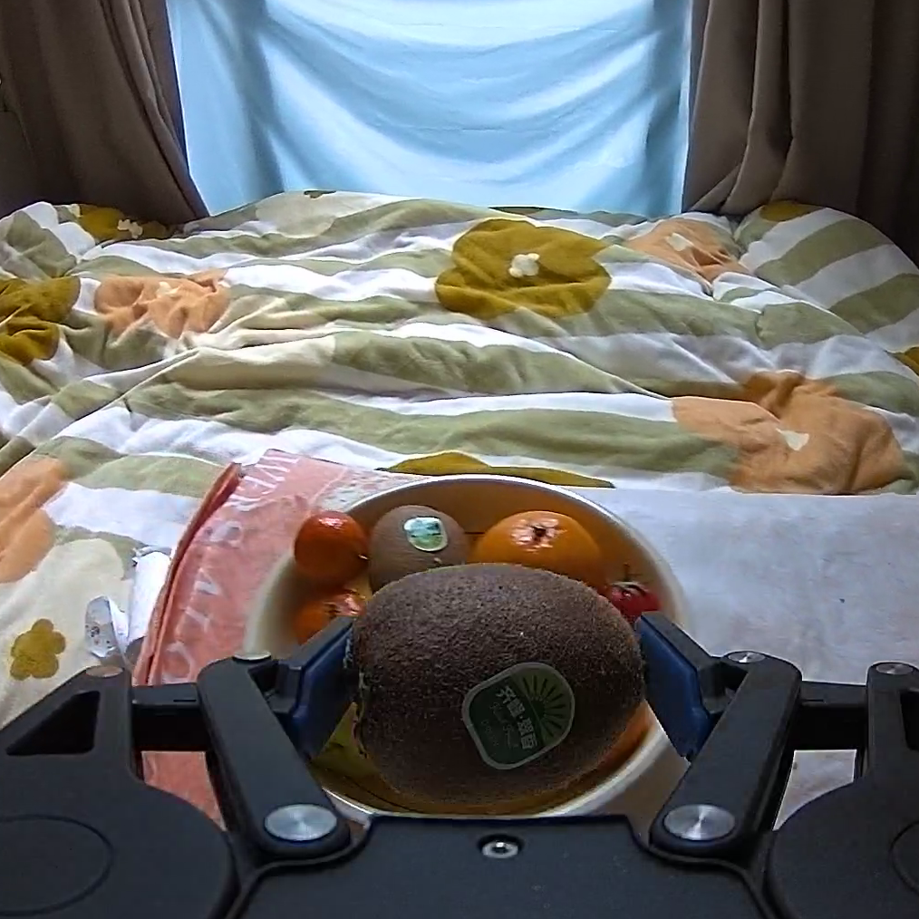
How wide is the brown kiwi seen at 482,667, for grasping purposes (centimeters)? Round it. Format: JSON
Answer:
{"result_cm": 5}
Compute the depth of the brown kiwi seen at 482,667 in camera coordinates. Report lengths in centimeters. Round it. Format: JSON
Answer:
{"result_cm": 11}
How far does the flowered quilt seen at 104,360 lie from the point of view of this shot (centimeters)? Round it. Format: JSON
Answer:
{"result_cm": 88}
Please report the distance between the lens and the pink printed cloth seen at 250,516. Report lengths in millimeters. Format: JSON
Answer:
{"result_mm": 386}
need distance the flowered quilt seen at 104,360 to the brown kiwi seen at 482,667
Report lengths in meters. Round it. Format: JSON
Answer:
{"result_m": 0.99}
